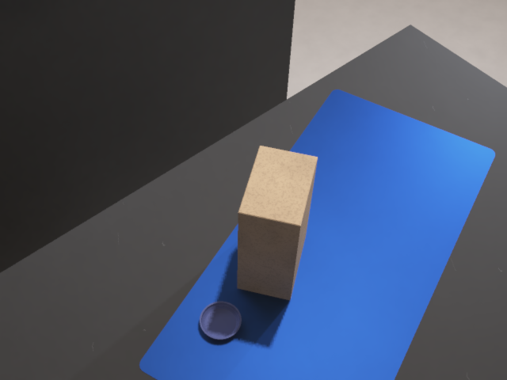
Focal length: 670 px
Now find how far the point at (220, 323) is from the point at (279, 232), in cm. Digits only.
16.0
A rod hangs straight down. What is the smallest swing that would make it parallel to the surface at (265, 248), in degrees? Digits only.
0
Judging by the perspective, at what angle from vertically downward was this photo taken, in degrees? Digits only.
38
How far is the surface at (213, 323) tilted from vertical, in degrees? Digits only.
90
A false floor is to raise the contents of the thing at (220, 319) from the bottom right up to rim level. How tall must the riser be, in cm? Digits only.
0.7
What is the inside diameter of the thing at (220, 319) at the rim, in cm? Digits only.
4.7
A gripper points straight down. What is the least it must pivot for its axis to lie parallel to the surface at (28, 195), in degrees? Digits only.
0
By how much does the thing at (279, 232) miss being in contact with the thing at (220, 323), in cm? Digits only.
2.7
